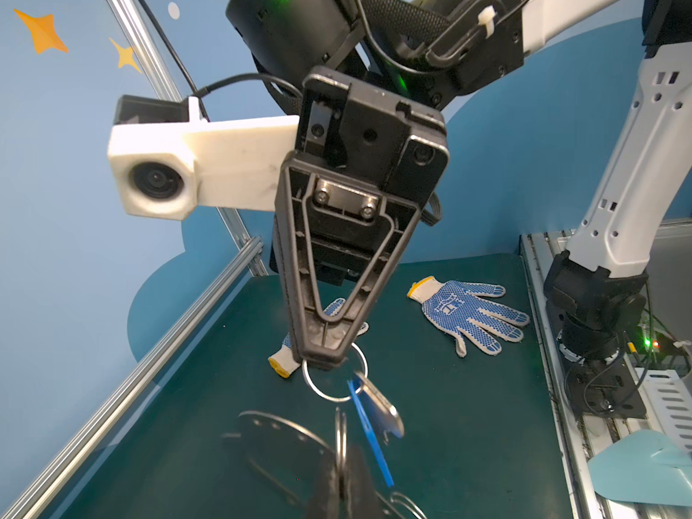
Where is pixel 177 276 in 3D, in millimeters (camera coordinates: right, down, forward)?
(-397, 41, 699)

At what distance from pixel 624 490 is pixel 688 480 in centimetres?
5.7

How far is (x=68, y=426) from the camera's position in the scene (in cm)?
48.3

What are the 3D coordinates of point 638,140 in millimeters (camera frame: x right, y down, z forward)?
(266, -99, 301)

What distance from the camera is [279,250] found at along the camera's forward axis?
0.439ft

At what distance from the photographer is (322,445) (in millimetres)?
424

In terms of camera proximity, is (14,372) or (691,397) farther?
(14,372)

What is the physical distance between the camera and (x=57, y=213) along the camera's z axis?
51.0 cm

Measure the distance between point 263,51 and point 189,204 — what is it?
0.332 feet

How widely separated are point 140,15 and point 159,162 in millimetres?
764

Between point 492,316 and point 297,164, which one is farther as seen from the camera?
point 492,316

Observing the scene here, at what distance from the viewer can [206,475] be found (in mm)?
434

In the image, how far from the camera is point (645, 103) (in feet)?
0.960

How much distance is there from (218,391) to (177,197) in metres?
0.538

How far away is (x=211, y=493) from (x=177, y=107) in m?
0.486

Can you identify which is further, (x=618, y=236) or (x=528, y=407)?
(x=528, y=407)

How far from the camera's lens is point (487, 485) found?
339 millimetres

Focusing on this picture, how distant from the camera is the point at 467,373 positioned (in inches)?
18.26

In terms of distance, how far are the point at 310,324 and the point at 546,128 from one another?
2.189ft

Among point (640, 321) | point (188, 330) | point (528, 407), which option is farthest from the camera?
point (188, 330)

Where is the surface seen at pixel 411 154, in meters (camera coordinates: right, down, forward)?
(0.026, -0.039, 0.129)

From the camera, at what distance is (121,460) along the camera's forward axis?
1.618ft

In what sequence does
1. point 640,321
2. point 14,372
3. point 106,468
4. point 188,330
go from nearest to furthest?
point 640,321, point 14,372, point 106,468, point 188,330
